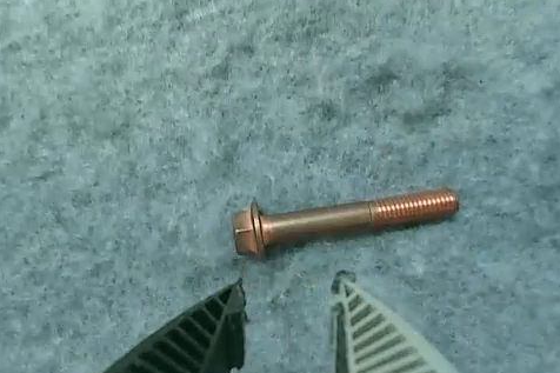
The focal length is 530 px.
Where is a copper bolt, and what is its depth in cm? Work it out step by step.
Location: (342, 218)
Opposite edges: (233, 234), (451, 189)
Apparent span = √((451 − 233)² + (234 − 189)²) = 223 px
Physical span ≈ 7.4 cm
Depth = focal length × physical span ÷ apparent span = 530 × 7.4 ÷ 223 = 17.6 cm
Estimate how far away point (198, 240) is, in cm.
18.5
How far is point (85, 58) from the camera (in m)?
0.179
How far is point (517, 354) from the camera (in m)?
0.186
